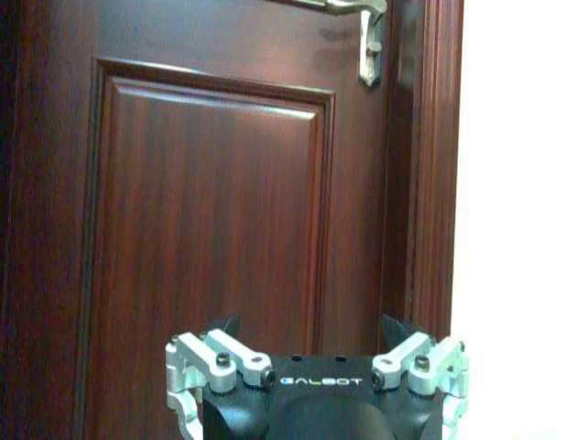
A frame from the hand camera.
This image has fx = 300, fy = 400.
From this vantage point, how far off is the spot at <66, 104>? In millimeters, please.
around 534 mm
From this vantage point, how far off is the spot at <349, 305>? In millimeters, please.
around 624 mm
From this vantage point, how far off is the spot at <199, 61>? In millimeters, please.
around 574 mm
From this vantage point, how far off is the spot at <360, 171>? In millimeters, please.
around 627 mm
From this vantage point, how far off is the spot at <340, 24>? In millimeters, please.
around 618 mm
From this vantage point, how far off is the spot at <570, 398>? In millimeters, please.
around 569 mm
